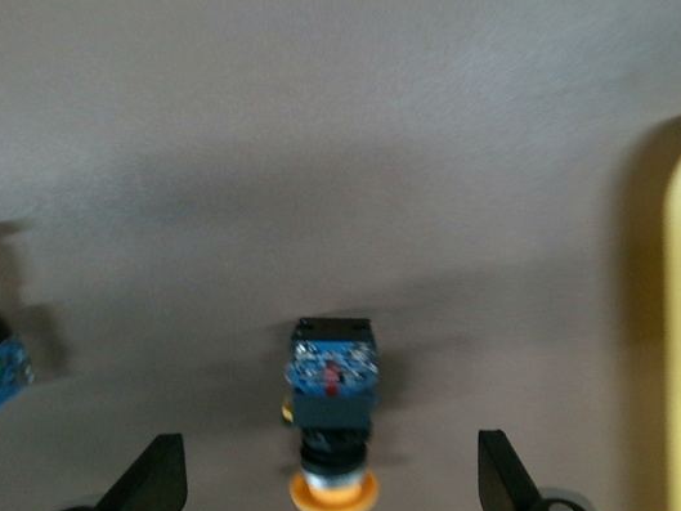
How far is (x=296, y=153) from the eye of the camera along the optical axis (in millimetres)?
204

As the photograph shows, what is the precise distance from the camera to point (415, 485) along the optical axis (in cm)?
23.4

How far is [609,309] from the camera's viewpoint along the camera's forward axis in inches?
8.22

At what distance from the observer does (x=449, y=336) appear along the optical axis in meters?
0.217

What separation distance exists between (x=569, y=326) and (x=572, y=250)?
3.4 cm

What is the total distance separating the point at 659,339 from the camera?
0.210 metres

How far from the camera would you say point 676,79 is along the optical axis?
18.7cm

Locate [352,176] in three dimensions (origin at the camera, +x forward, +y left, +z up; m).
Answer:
(0.205, -0.005, 0.032)

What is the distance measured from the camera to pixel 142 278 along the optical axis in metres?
0.220

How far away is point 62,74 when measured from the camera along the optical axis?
7.98 inches

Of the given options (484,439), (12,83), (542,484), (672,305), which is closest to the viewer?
(484,439)

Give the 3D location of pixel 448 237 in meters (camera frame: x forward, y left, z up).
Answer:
(0.207, -0.045, 0.008)

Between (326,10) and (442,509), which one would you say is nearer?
(326,10)

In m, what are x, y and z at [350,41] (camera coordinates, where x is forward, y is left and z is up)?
(0.193, -0.004, 0.083)

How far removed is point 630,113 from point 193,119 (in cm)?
17.4

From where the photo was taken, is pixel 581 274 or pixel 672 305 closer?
pixel 672 305

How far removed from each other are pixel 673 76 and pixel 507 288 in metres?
0.105

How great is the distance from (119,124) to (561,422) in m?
0.232

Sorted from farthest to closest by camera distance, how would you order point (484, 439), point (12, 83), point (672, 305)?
point (12, 83), point (672, 305), point (484, 439)

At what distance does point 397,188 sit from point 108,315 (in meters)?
0.139

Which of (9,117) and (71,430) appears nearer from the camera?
(9,117)

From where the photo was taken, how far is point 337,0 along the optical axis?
0.190 m

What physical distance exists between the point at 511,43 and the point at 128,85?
5.98 inches
